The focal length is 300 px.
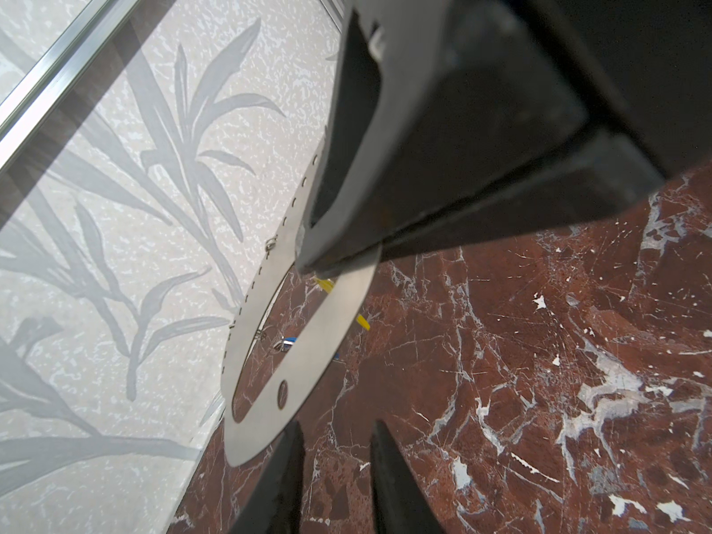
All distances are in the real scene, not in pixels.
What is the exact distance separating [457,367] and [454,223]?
275 mm

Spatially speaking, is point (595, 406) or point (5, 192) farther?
point (5, 192)

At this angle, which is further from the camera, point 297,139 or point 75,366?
point 297,139

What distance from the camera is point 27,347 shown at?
1.120 feet

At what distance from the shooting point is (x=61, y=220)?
354 millimetres

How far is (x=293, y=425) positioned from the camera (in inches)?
3.49

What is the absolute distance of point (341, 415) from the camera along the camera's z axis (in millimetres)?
351

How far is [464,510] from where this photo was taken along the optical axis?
0.25 m

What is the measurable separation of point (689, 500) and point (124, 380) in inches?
22.87

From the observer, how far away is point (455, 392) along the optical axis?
292 mm

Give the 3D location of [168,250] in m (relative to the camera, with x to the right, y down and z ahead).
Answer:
(-0.289, -0.024, 0.443)

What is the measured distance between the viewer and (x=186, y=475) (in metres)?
0.48

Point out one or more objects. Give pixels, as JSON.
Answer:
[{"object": "keyring", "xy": [312, 352]}]

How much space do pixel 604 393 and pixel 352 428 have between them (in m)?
0.23

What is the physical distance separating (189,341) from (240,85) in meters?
0.41

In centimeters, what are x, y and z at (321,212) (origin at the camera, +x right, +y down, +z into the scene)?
(-1.1, -1.5, 9.0)

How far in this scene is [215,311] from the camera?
0.50 m

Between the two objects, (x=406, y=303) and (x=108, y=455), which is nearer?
(x=406, y=303)
